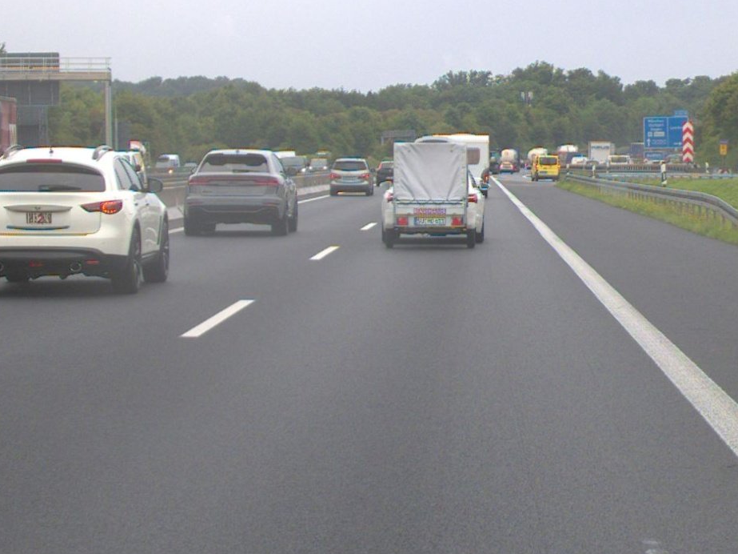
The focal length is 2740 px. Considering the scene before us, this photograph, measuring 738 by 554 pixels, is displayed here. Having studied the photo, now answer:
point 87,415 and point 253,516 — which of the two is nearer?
point 253,516

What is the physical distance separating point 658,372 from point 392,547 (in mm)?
8706

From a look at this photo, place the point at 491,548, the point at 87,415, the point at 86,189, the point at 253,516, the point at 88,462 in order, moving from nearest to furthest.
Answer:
the point at 491,548, the point at 253,516, the point at 88,462, the point at 87,415, the point at 86,189

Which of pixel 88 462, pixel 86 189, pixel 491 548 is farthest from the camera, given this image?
pixel 86 189

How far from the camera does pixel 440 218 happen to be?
149ft

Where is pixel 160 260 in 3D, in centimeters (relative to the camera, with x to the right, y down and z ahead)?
(-231, -18, 3054)

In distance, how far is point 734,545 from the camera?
1085 cm

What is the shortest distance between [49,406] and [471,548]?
684 centimetres

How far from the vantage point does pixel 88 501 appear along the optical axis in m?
12.3

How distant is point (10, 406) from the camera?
16.8 metres

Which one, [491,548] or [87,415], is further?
[87,415]

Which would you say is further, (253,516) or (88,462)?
(88,462)

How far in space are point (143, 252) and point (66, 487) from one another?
1698 centimetres

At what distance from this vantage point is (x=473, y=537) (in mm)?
11162

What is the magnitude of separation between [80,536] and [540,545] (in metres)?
1.82

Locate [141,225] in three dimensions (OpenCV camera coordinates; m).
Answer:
(-2.45, -0.56, 29.73)

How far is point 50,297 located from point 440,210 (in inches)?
662

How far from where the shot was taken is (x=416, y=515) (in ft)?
38.7

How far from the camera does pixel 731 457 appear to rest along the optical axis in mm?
14318

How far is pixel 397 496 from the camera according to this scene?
1268 centimetres

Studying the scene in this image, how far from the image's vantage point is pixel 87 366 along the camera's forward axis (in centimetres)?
1983

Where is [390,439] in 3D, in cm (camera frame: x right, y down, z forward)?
(12, 88, 1511)

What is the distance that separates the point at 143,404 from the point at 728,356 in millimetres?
5827
